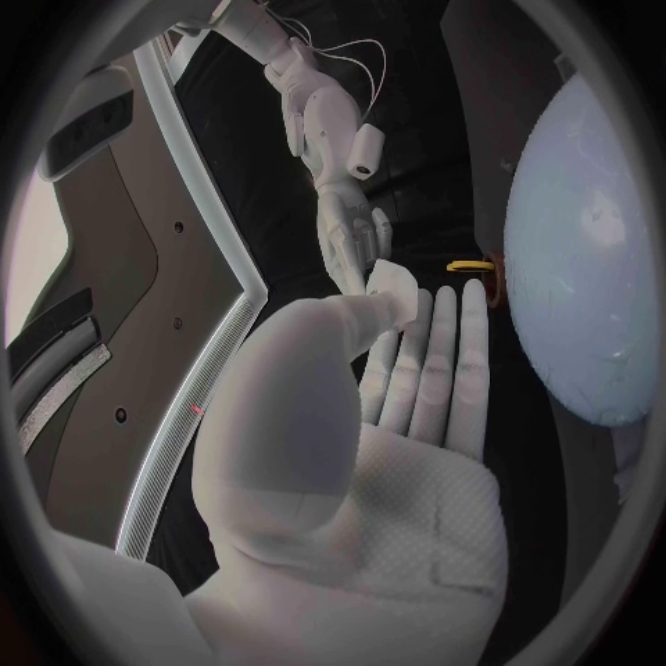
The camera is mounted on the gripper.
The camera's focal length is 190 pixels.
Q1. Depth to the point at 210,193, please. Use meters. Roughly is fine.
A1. 1.10 m.

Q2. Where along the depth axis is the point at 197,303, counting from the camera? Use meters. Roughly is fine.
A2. 1.08 m.

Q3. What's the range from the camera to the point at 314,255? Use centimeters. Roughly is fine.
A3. 128 cm.

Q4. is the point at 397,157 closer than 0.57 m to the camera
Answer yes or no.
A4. No.

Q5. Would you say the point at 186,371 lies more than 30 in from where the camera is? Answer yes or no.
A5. Yes.

